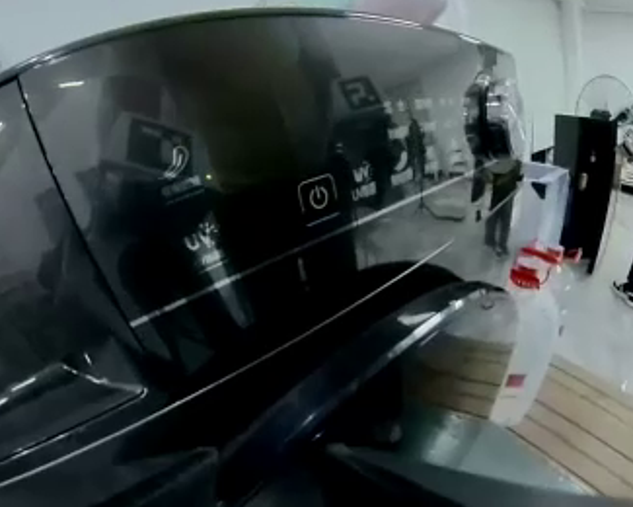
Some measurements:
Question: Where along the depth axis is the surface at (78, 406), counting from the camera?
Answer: About 3.2 in.

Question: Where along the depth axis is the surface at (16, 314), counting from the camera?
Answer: About 2.6 in.

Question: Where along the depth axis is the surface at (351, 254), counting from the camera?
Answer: About 5.7 in.

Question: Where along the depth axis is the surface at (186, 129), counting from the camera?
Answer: About 3.5 in.

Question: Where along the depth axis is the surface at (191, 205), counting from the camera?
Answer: About 3.7 in.

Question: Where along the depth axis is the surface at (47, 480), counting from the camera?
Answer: About 2.9 in.

